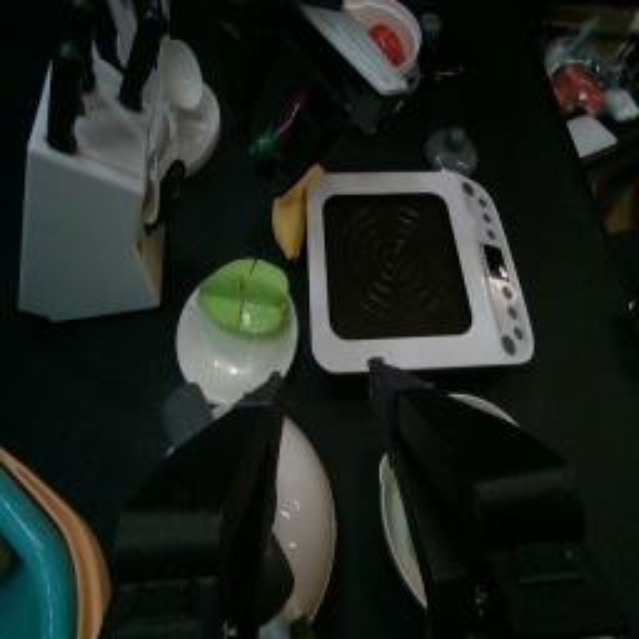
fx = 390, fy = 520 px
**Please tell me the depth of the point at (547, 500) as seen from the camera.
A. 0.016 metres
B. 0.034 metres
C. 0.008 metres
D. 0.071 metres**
D. 0.071 metres

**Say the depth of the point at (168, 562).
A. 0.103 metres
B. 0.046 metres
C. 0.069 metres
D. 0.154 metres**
C. 0.069 metres

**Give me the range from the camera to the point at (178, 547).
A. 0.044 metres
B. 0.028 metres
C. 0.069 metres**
C. 0.069 metres

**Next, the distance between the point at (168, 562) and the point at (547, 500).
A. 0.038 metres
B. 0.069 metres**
B. 0.069 metres

